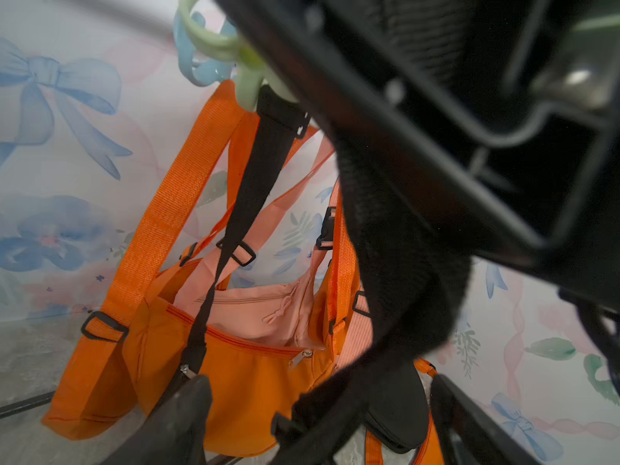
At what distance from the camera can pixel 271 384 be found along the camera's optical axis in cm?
36.1

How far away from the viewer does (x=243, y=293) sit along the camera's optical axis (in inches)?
18.45

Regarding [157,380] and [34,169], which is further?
[34,169]

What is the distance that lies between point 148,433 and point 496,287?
77.8 cm

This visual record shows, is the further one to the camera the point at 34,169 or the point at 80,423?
the point at 34,169

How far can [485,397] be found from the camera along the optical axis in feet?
2.135

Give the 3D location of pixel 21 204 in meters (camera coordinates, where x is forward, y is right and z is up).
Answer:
(0.383, -0.402, 0.037)

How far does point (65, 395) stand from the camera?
0.242m

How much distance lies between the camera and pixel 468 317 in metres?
0.694

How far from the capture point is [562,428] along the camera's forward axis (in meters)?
0.531

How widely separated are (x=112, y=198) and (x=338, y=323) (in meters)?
0.405

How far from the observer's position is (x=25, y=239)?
407 mm

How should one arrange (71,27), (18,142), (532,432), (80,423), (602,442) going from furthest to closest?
(532,432) > (602,442) > (18,142) > (71,27) > (80,423)

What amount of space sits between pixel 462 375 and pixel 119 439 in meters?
0.774

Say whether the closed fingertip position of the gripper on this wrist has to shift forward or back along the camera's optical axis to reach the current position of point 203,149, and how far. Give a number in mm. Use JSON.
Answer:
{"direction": "forward", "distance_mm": 105}

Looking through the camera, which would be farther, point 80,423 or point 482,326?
point 482,326

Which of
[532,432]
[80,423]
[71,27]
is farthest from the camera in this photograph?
[532,432]

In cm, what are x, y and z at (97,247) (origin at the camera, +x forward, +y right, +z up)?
(46.6, -36.5, -2.5)

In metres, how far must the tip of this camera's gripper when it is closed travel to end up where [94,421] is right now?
0.338

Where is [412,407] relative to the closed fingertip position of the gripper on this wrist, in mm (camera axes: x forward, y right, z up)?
(473, 226, -315)

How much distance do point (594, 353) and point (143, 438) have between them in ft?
2.546

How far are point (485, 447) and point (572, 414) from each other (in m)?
0.758

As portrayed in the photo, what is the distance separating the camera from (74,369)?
0.778 feet

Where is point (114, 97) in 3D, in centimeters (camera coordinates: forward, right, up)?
(37.2, -26.6, 17.2)

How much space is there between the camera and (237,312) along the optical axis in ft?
1.452

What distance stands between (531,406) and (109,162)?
96.1cm

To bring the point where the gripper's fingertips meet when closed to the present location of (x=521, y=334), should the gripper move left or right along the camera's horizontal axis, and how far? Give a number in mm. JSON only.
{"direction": "right", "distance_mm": 504}
